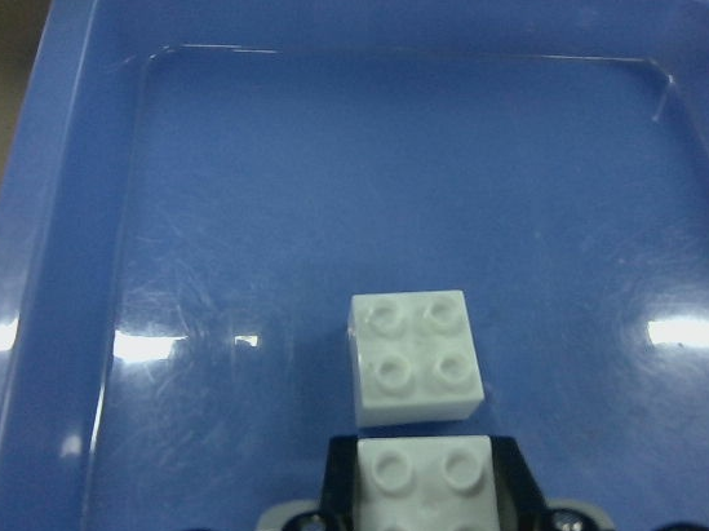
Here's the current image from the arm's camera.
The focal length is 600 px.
### Would you mind estimating how wide the loose block at <416, 355> is in inches?
About 1.3 inches.

### Work out how far the held block at <424, 505> is from the camera's viewpoint. Give it in inches.
About 5.6 inches.

### I'm wondering how far the held block at <424, 505> is from the loose block at <416, 355>. Give it in inches.
About 1.5 inches.

### What is the depth value of the loose block at <416, 355> in inches?
About 6.3 inches.

